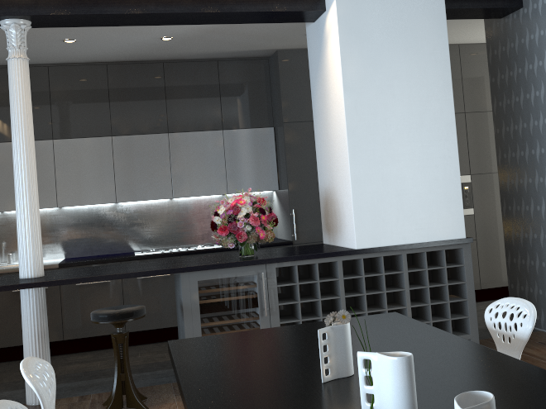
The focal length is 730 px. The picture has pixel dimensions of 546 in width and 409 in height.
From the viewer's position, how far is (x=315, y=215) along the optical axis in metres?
7.97

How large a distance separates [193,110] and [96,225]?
167 cm

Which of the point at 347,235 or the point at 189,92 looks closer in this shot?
the point at 347,235

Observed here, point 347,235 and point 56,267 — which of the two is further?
point 56,267

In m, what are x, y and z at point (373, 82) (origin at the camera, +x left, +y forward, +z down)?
(-0.80, 5.74, -0.97)

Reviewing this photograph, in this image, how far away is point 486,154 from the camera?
8.37 metres

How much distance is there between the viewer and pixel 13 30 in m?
5.63

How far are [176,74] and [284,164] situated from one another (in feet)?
5.09

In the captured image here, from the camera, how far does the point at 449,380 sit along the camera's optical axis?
247cm

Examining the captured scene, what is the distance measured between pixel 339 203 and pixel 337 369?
3.47m

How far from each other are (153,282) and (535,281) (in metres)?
3.75

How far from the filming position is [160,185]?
8.07 m

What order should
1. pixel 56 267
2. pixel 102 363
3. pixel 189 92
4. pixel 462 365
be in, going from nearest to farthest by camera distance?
pixel 462 365, pixel 102 363, pixel 56 267, pixel 189 92

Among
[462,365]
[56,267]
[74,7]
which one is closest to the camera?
[462,365]

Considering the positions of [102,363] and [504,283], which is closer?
[102,363]

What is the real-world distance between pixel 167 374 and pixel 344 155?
2.34m

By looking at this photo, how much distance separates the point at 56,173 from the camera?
7.87m

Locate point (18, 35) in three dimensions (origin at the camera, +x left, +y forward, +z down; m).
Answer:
(1.93, 5.64, -1.29)

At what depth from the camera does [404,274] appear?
5.82 meters

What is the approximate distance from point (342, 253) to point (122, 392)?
188 cm

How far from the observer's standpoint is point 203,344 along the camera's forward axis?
3.49 metres

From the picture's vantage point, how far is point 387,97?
576 cm

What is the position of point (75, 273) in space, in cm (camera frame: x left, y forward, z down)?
(150, 574, 52)
